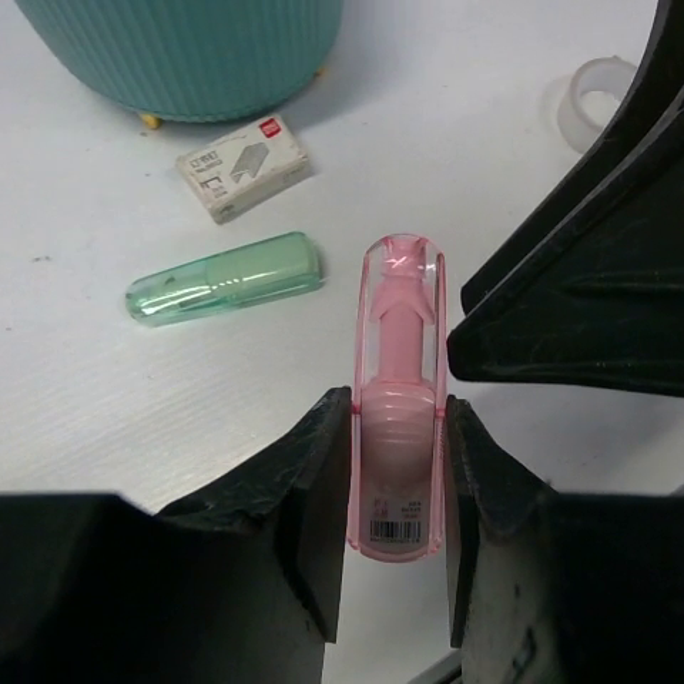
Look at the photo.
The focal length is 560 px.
Input: What would the small white eraser located at <258, 160> measure tip to tip? Say it as you would aloud.
Output: Five centimetres
Input: Does the small white eraser located at <258, 160> measure less than 6.3 centimetres from side to side? Yes or no?
Output: Yes
Input: From where the camera stands, is the teal organiser located at <183, 60> or the small white eraser located at <258, 160> closer?
Output: The teal organiser
Input: Between the small white eraser located at <258, 160> and the teal organiser located at <183, 60>, what's the distance? Say it as you would aloud.
Output: Five centimetres
